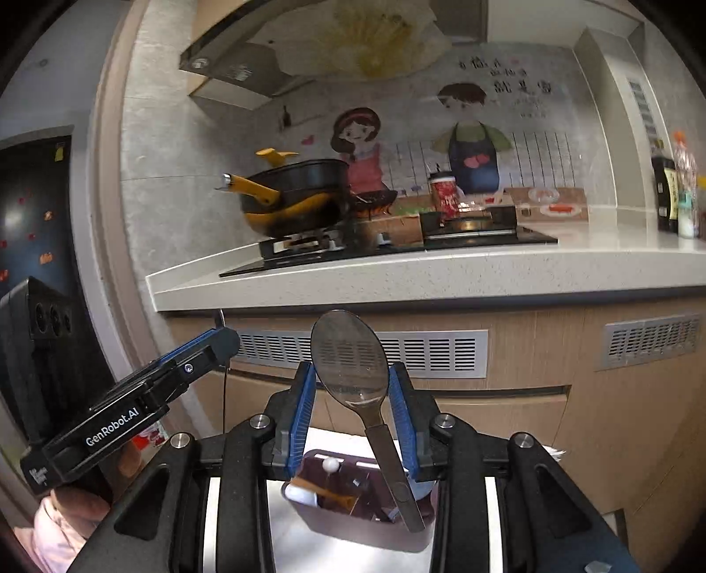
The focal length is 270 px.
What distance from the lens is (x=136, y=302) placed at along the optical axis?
0.56 m

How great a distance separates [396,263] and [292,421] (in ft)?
0.92

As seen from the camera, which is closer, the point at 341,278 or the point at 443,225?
the point at 341,278

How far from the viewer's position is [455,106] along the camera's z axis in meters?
0.68

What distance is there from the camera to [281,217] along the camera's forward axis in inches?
23.81

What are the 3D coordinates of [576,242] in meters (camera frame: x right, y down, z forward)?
(0.328, -0.083, 0.290)

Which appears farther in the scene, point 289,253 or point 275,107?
point 275,107

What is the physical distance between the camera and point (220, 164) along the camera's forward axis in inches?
32.94

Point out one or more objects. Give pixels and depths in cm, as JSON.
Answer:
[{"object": "metal spoon", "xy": [351, 362], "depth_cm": 13.4}, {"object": "maroon caddy", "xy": [353, 525], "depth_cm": 23.2}]

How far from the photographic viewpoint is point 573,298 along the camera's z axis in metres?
0.28

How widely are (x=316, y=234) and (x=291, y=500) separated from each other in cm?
58.8

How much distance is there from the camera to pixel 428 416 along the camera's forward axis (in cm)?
8.3

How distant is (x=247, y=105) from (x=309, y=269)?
100.7cm

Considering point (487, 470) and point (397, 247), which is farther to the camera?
point (397, 247)

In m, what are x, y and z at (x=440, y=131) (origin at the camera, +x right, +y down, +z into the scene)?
(0.289, -0.548, 0.730)

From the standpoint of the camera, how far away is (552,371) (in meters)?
0.31

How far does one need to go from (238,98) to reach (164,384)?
45.91 inches

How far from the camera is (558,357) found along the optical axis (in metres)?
0.30
